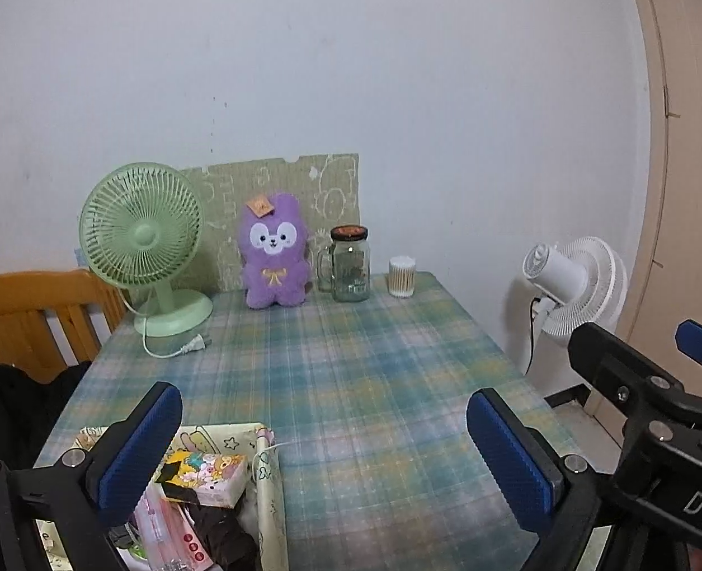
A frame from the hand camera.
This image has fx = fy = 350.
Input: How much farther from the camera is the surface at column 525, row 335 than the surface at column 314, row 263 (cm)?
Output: 23.2 centimetres
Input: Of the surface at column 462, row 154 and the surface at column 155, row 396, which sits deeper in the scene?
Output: The surface at column 462, row 154
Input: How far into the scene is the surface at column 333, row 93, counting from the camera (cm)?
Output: 62.5 centimetres
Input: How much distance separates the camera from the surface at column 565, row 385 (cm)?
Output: 121.2 centimetres
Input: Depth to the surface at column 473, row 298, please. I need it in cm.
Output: 89.5 centimetres
